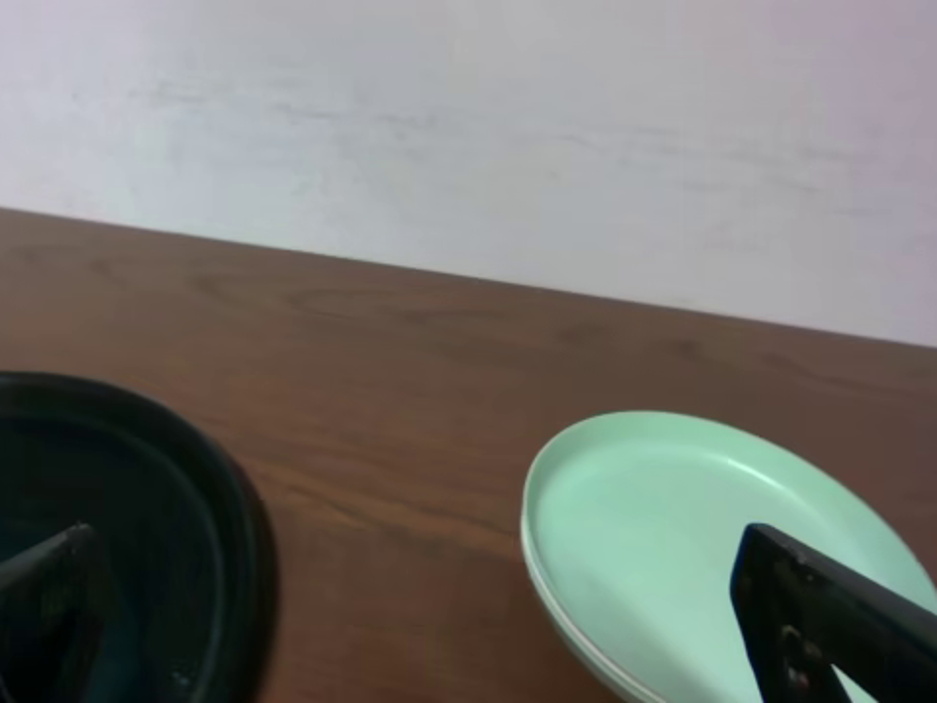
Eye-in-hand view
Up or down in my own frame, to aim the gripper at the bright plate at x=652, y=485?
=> down
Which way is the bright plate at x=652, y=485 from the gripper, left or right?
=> right
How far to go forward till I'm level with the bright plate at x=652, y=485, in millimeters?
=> 216 millimeters
